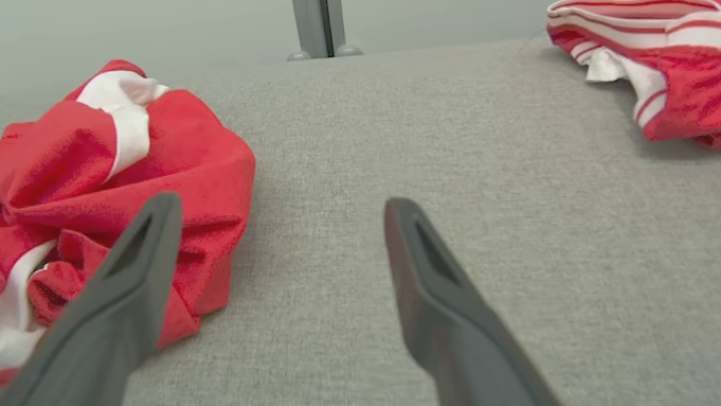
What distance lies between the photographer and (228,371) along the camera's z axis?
0.202m

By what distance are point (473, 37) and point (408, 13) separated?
0.307ft

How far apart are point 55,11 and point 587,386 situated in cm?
79.5

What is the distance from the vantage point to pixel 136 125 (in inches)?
8.46

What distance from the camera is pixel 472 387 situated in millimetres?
72

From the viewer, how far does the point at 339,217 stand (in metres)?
0.261

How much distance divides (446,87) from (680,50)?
0.440ft

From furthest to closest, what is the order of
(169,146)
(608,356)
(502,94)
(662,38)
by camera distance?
(502,94) → (662,38) → (169,146) → (608,356)

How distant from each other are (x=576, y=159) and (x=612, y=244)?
0.200ft

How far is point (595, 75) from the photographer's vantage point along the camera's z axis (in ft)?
1.114

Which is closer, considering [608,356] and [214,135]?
[608,356]

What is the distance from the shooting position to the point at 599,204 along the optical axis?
258 millimetres

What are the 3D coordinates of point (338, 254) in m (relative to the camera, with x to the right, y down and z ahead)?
(-0.011, 0.023, 0.242)

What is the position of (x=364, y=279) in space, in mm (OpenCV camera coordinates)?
(1, 33, 231)

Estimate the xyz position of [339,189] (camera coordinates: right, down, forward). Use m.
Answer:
(-0.012, -0.008, 0.277)

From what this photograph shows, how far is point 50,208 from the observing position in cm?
18.3

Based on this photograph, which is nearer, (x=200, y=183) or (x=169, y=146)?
(x=200, y=183)

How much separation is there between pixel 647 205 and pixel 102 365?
0.827 ft

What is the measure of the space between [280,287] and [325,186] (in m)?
0.071

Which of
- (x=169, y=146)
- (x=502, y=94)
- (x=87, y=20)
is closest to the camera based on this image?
(x=169, y=146)

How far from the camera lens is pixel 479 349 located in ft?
0.251

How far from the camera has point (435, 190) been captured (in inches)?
10.72

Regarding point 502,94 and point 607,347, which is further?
point 502,94
